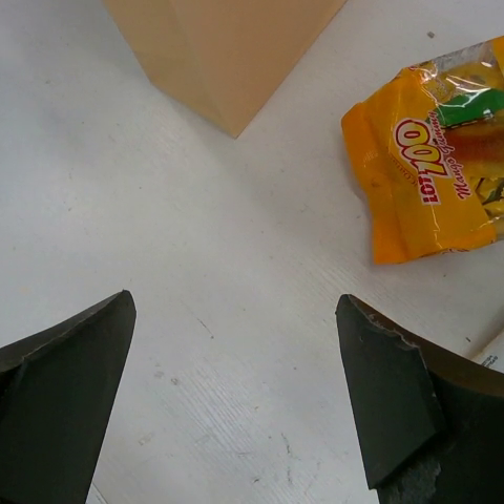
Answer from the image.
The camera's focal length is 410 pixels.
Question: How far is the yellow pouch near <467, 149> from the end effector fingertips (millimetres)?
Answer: Something like 222 mm.

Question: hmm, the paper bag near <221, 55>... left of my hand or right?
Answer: Left, judging by the image.

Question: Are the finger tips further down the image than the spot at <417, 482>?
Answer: No.

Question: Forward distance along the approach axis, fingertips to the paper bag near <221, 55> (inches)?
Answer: Approx. 8.2 in.

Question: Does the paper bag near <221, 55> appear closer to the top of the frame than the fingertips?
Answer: Yes.

